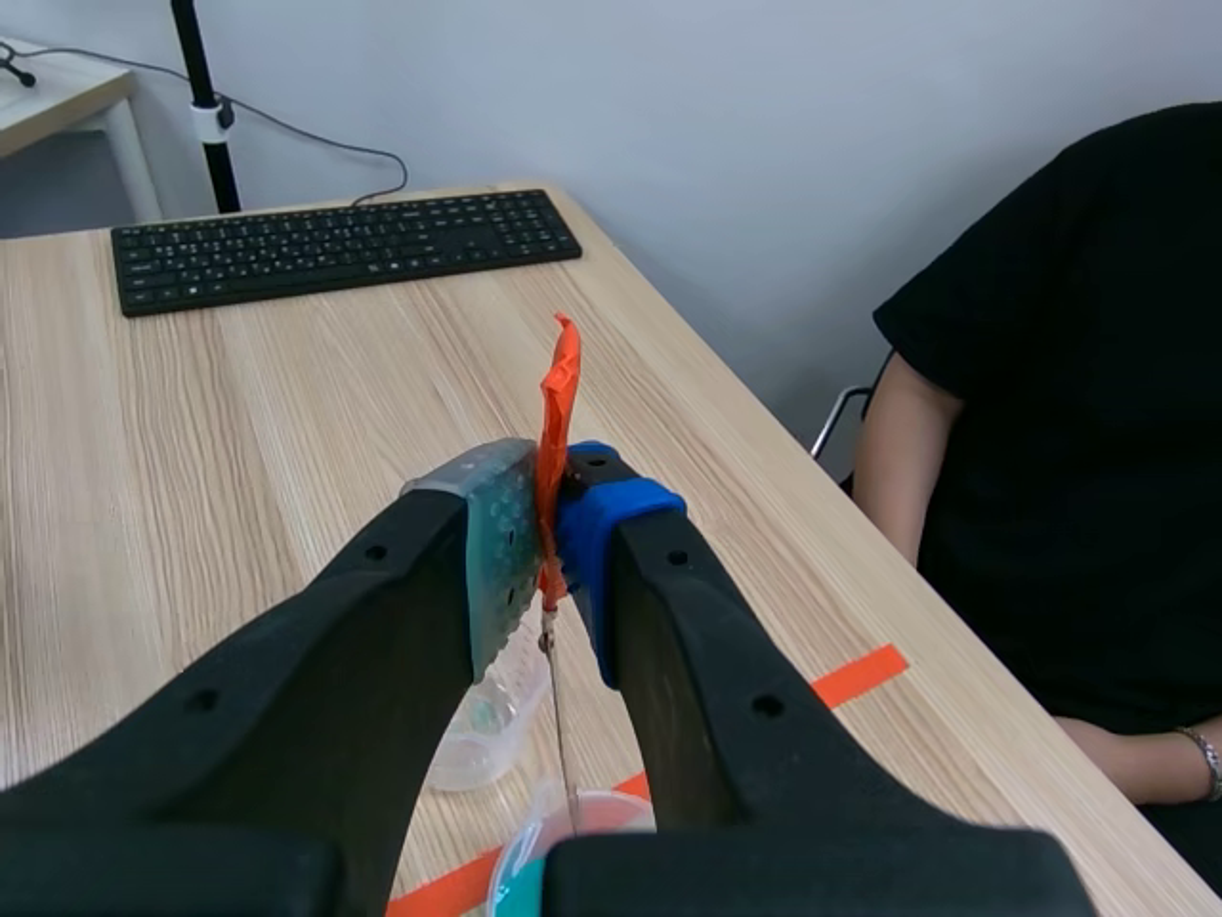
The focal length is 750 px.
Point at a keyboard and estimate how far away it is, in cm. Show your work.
Position in the image: (338, 245)
Edge pixels: (116, 274), (564, 220)
Size in pixels = √((564 − 116)² + (274 − 220)²) = 451 px
Real size ≈ 42.1 cm
Depth = focal length × real size / size in pixels = 750 × 42.1 / 451 = 70.0 cm
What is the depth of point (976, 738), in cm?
47.3
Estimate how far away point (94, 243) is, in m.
0.675
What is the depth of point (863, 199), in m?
0.828
